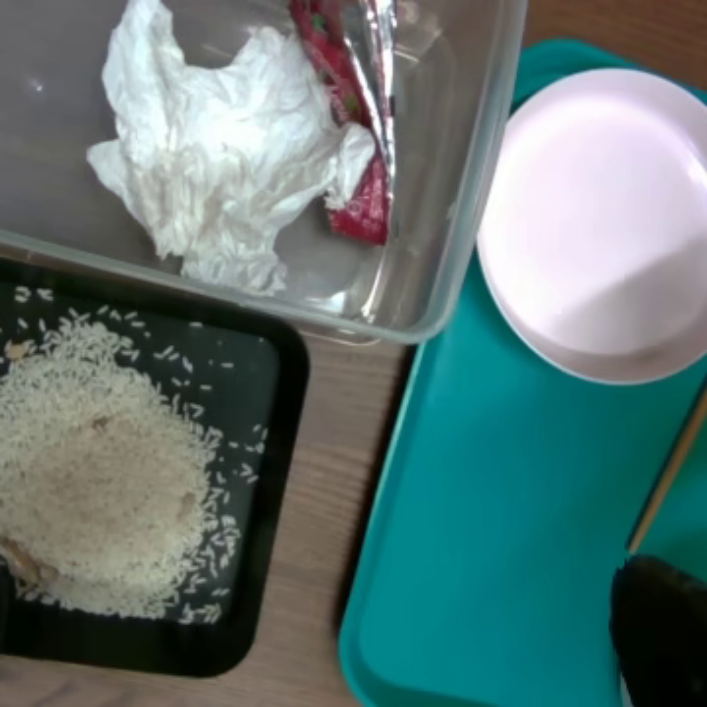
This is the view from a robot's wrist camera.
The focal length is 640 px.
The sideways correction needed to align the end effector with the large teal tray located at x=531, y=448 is 13.5cm to the right.
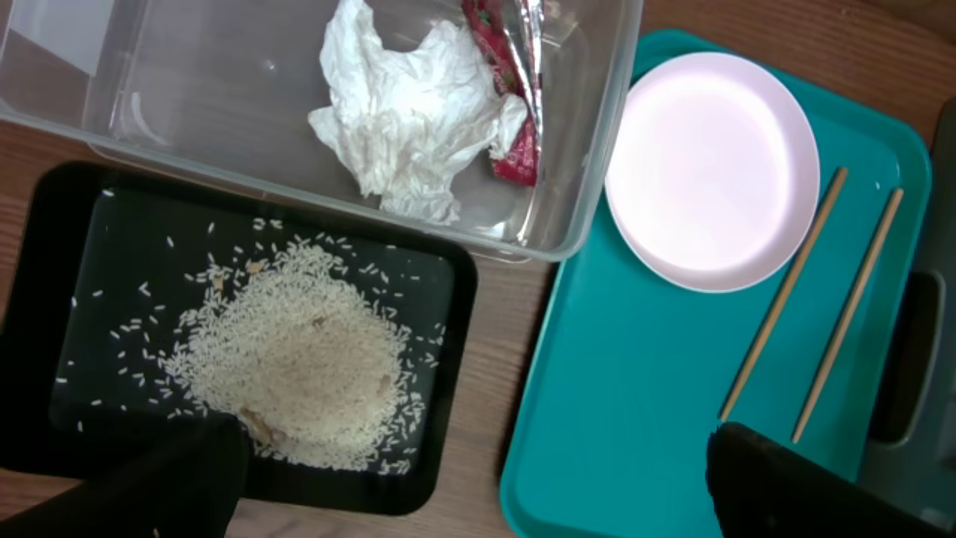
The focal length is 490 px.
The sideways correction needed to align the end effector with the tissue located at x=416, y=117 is 4.3cm to the left.
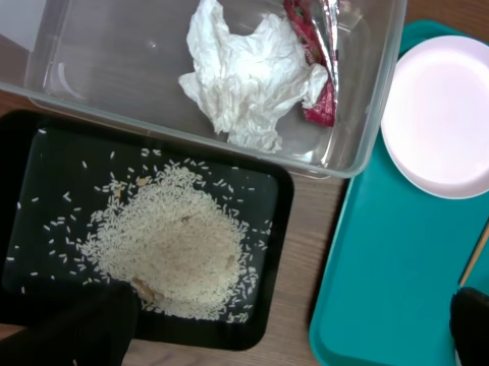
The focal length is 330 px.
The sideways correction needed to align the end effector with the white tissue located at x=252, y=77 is 4.3cm to the left.
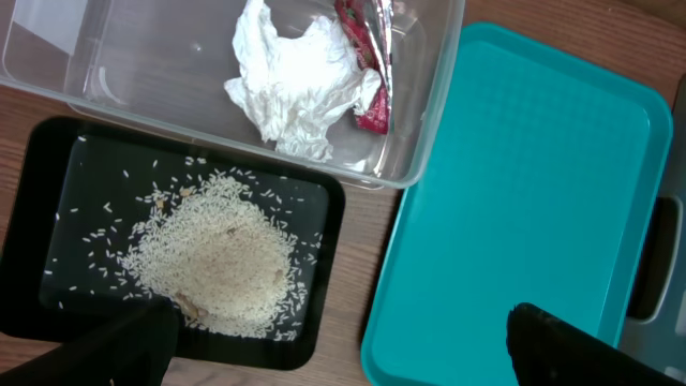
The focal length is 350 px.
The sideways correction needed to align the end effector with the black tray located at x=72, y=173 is 25.4cm to the left.
